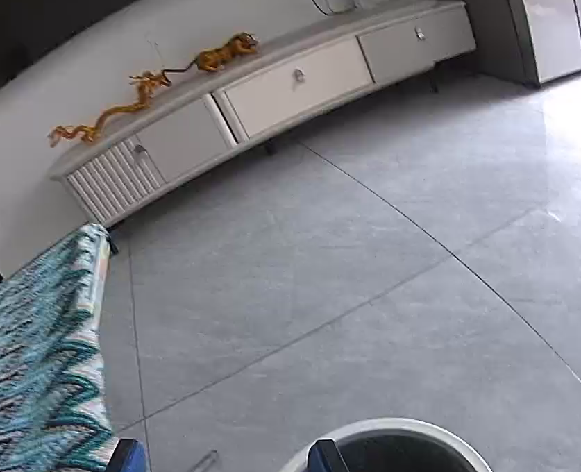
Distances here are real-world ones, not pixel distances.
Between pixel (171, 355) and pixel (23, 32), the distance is 54 inches.
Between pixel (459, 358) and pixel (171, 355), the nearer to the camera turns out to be pixel (459, 358).
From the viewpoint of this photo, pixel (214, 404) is 33 inches away.
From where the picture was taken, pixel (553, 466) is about 20 inches away.
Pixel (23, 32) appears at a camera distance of 51 inches.
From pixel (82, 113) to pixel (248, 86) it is 26 inches.
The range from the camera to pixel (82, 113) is 61 inches.
